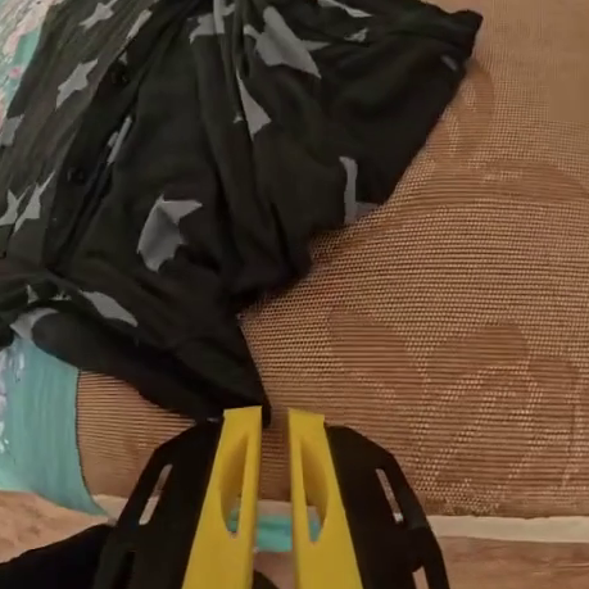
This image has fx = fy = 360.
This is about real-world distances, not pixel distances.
I'd like to know the distance between pixel 220,581 and pixel 526,549. No need to be exact. Tell me briefly.
Just about 833 millimeters.
How far off is pixel 529,252 from pixel 578,422? No need to be exact. Tell me briefly.
Best guess: 91 millimeters.
I need the depth offset of pixel 526,549 relative to pixel 578,422, please. No need to be exact. Answer in a sentence.
Depth difference is 395 millimeters.
Given pixel 162,538 and pixel 529,252, return the one farther from the camera. Answer in a sentence.
Pixel 529,252 is further.
Quick one: how much further out is pixel 412,275 than pixel 220,581? No need to be exact. Tell me briefly.
Roughly 143 millimeters.
What's the depth of pixel 162,540 in this frame? No need to be exact. Tell me briefly.
Looks like 60 millimeters.
